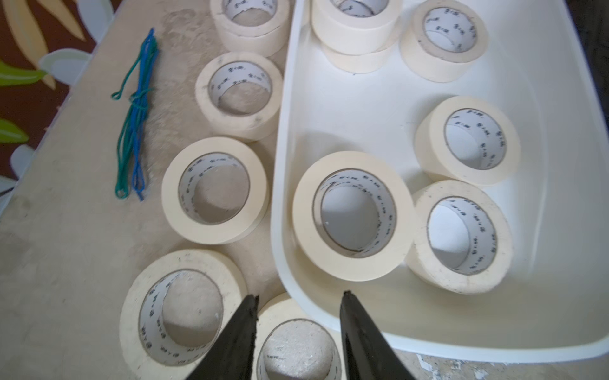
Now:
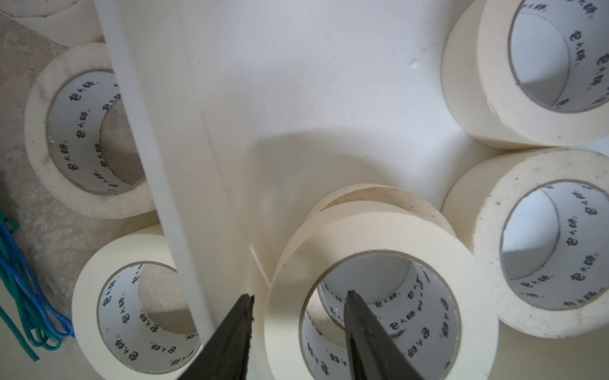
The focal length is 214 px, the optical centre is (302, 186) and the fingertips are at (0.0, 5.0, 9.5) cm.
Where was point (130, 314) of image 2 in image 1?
[189, 190]
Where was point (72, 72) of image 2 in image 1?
[239, 59]
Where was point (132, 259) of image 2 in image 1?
[222, 150]
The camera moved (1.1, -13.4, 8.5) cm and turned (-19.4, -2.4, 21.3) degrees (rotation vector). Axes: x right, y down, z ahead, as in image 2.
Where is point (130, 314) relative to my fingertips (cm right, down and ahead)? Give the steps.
Match in image 1: (189, 190)
Lens distortion: small
Corrected for the turn = (189, 190) rotated by (19.4, 2.4, -21.3) degrees = (194, 158)
Shift in y = 158 - 314 = -156 px
Pixels from centre = 158 - 186 = -28 px
Depth = (focal length * move down - pixels from centre * move ahead) / shift = (214 * (-13.4) - (-28) * 8.5) / (-156) = (-2867.6 - (-238)) / (-156) = -2629.6 / (-156) = 16.9 cm
Right of the camera ≈ -13.6 cm
Down from the camera ≈ 9.6 cm
From the fingertips = (right, down, depth) - fingertips = (-13.6, 9.6, 16.9) - (0.0, 5.0, 9.5) = (-13.6, 4.6, 7.4) cm
Would the fingertips close on that exact spot? no
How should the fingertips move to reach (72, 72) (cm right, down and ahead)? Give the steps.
Match in image 1: (239, 59)
Lens distortion: small, but non-square pixels can throw off triangulation
Depth by eye ≈ 14.2 cm
Right of the camera ≈ -15.3 cm
Down from the camera ≈ -7.1 cm
From the fingertips = (right, down, depth) - fingertips = (-15.3, -7.1, 14.2) - (0.0, 5.0, 9.5) = (-15.3, -12.1, 4.7) cm
Would the fingertips close on that exact spot? no
